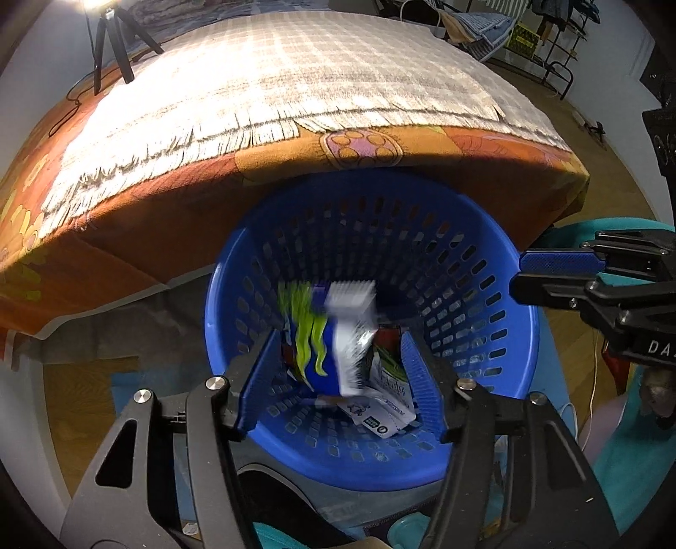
Q1. Distance of the spot at pixel x=326, y=105 from camera < 80 mm? Write 1 for yes and 0 for no.
A1. 0

Q2. The spot at pixel x=261, y=114 is how far from the spot at pixel x=487, y=252? Roughly is fine. Answer in a sentence.
A2. The spot at pixel x=487, y=252 and the spot at pixel x=261, y=114 are 227 mm apart.

Q3. Of the spot at pixel x=403, y=316 and the spot at pixel x=487, y=252, which sits deeper in the scene? Answer in a sentence.
A3. Out of the spot at pixel x=403, y=316 and the spot at pixel x=487, y=252, the one further from the camera is the spot at pixel x=403, y=316.

Q4. If you measured from the camera, would the spot at pixel x=275, y=358 or the spot at pixel x=119, y=324 be closer? Answer in a sentence.
A4. Looking at the spot at pixel x=275, y=358 and the spot at pixel x=119, y=324, what sits nearer the lens is the spot at pixel x=275, y=358.

Q5. Could you work out the distance between the spot at pixel x=240, y=433 and the spot at pixel x=119, y=324? Roughly is fine. Answer in a sentence.
A5. From the spot at pixel x=240, y=433 to the spot at pixel x=119, y=324 it is 507 mm.

Q6. Depth to the spot at pixel x=261, y=114, please. Roughly is fine. Answer in a sentence.
A6. The spot at pixel x=261, y=114 is at a depth of 163 mm.

Q7. Give the depth of the spot at pixel x=240, y=433 relative to the camera. Roughly is fine. Answer in a sentence.
A7. Relative to the camera, the spot at pixel x=240, y=433 sits at a depth of 61 mm.

Q8. What is the direct line distance between the spot at pixel x=326, y=105 and the spot at pixel x=403, y=316? Roughly is fine. Answer in a sentence.
A8. The real-world distance between the spot at pixel x=326, y=105 and the spot at pixel x=403, y=316 is approximately 310 mm.

